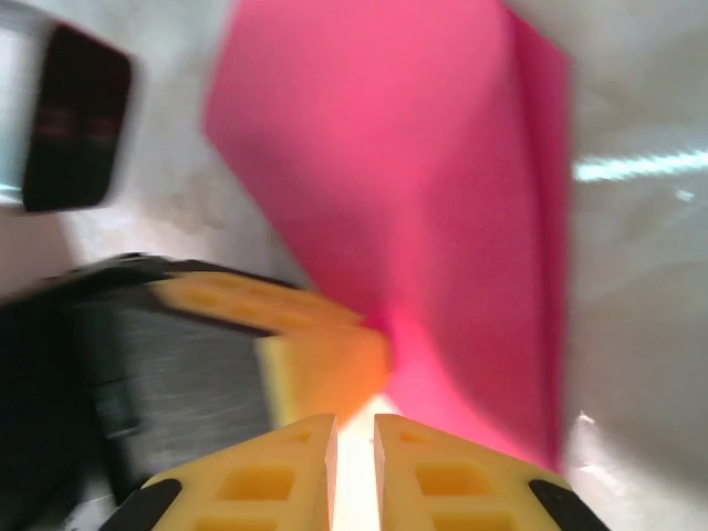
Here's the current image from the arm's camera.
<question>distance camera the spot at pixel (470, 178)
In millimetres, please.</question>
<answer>95</answer>
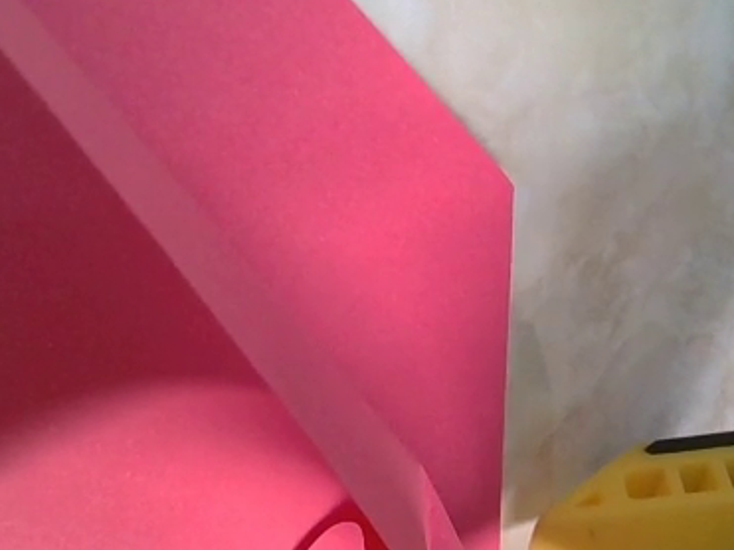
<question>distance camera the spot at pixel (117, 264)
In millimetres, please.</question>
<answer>99</answer>
